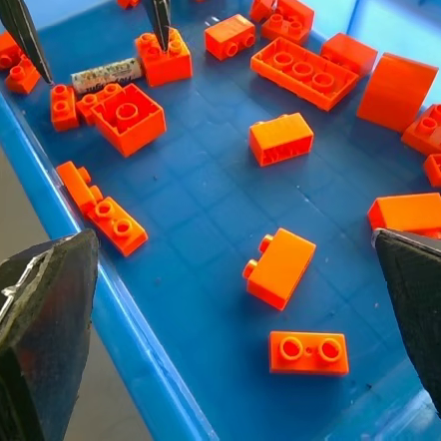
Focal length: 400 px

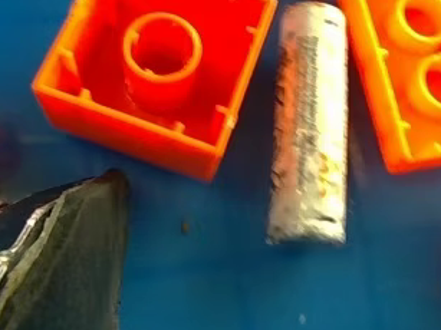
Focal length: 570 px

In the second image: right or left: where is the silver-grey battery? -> Right.
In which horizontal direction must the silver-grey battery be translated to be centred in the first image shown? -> Right.
